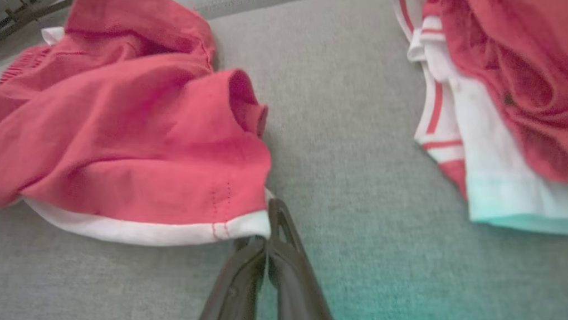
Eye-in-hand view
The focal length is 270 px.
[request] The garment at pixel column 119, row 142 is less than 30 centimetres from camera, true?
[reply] yes
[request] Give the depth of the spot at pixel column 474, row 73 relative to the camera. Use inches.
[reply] 5 inches
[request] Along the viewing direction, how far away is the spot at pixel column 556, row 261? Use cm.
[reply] 10 centimetres
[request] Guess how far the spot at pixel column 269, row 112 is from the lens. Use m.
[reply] 0.17 metres
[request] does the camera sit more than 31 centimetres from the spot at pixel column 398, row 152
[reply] no
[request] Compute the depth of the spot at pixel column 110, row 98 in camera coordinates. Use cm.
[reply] 13 centimetres
